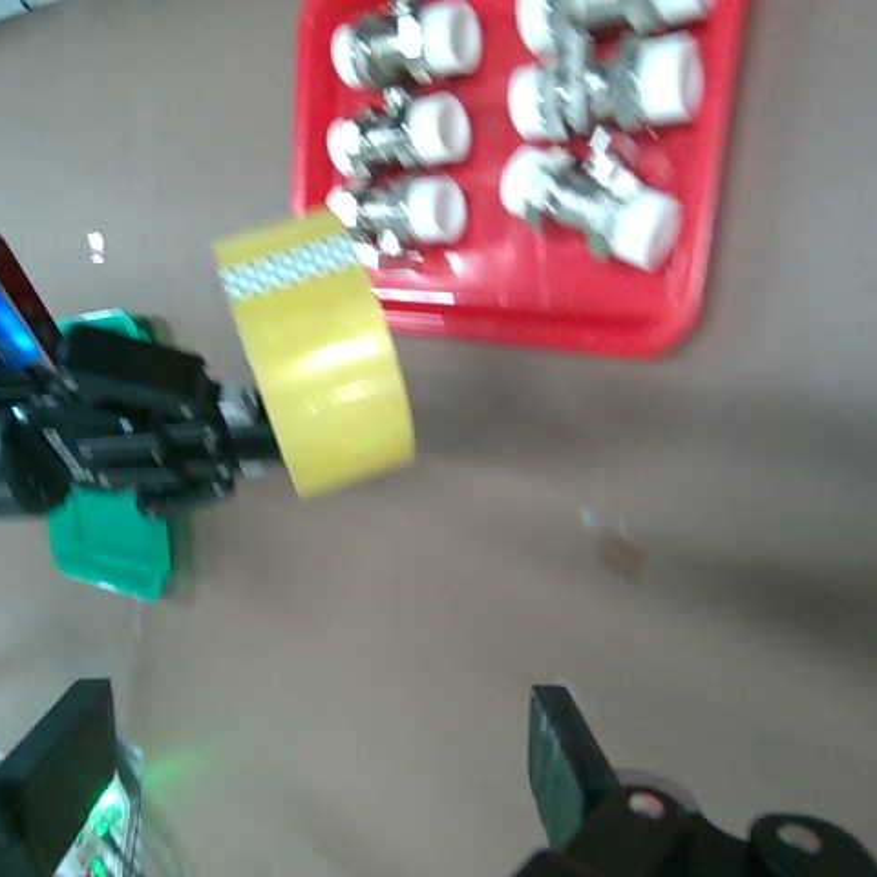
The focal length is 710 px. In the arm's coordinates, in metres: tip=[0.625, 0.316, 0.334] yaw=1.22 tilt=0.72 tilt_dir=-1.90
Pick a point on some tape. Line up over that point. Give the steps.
Tape: at (307, 311)
Going straight down, the gripper lands at: (726, 481)
Gap right in the image ≈ -0.070 m
Gap up in the image ≈ 0.093 m
Image right, in the arm's axes = (cos(yaw), sin(yaw)) = (cos(1.22), sin(1.22)) = (0.344, 0.939)
Image up, in the arm's axes = (-sin(yaw), cos(yaw)) = (-0.939, 0.344)
Move = gap right × image right + gap up × image up = -0.070 × (0.344, 0.939) + 0.093 × (-0.939, 0.344) = (-0.111, -0.034) m
New position = tip + move = (0.625, 0.316) + (-0.111, -0.034) = (0.514, 0.282) m
Distance to move = √((-0.111)² + (-0.034)²) = 0.116 m
Lined up before moving (within 0.02 m)? 0.116 ≥ 0.02, so no
